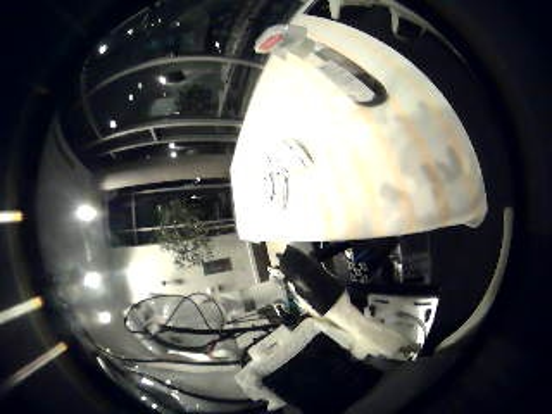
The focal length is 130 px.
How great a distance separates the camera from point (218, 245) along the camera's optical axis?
3.213 m

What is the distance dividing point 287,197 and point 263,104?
1.918 feet

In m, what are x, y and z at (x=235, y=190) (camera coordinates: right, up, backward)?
(-0.424, 0.138, -1.456)

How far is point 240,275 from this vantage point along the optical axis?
3.196m

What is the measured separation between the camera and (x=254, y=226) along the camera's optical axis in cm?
91.5

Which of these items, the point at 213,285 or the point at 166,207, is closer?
the point at 166,207

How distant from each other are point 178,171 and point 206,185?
1.049m

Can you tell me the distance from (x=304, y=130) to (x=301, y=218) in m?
0.296

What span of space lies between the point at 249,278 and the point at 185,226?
2177mm

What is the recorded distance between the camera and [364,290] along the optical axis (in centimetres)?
19.6

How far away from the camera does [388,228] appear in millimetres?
196

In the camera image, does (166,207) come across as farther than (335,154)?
Yes

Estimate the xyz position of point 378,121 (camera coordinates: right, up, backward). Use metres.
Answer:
(0.210, 0.161, -0.187)

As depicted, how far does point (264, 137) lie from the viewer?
2.175 feet

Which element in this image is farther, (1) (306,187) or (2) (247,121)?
(2) (247,121)

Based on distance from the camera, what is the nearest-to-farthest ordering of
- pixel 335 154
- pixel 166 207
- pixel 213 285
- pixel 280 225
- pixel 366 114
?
pixel 366 114, pixel 335 154, pixel 280 225, pixel 166 207, pixel 213 285

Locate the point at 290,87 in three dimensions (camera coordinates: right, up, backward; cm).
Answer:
(7.1, 46.3, -41.4)

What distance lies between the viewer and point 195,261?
2.183 m

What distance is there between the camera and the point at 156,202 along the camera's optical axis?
291.2 centimetres

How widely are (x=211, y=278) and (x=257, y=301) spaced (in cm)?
326.6

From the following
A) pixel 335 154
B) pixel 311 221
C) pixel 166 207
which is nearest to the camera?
pixel 335 154

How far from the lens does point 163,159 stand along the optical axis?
2.221 m

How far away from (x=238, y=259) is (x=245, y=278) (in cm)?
56.3
